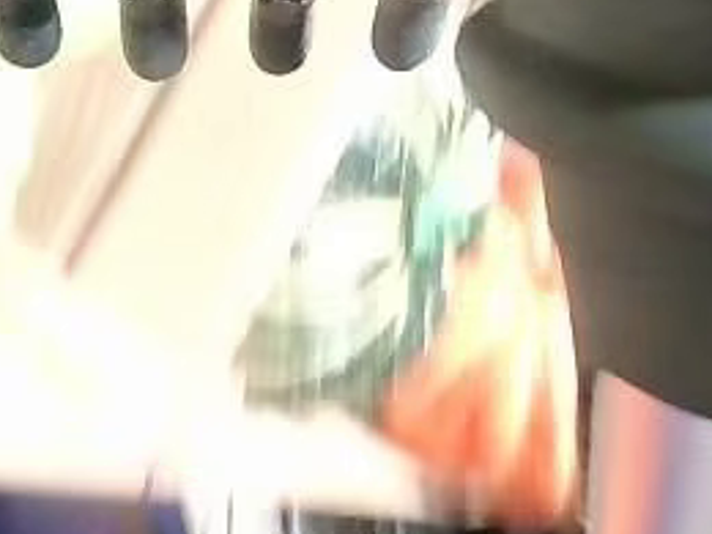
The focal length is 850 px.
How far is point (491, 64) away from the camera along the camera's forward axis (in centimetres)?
6.3

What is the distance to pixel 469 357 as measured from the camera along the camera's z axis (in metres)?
0.509

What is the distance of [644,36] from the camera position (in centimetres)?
5.4

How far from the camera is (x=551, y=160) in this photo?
0.208 ft

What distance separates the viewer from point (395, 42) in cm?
16.4

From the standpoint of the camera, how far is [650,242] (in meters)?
0.061

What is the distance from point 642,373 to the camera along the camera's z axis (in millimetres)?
66

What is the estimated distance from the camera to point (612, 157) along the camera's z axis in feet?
0.191

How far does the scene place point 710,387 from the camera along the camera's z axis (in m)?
0.063
